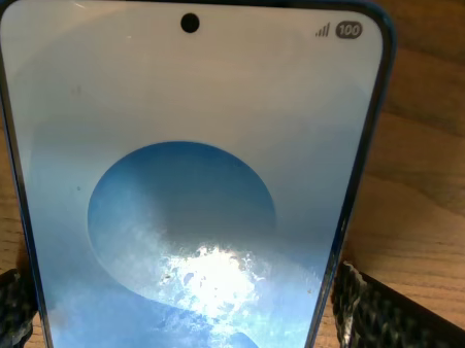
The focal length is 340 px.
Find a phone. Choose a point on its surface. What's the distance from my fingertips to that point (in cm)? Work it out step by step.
Where the fingertips would meet: pixel (182, 290), depth ≈ 9.5 cm
Phone: pixel (191, 98), depth ≈ 6.4 cm
Ahead = object depth - fingertip depth = 6.4 - 9.5 = -3.1 cm
Right of the fingertips ≈ 0.2 cm
Down from the fingertips ≈ -4.8 cm
Distance = √(ahead² + right² + down²) = √((-3.1)² + 0.2² + (-4.8)²) = 5.7 cm
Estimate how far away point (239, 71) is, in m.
0.062
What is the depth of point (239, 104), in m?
0.065
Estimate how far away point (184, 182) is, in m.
0.072
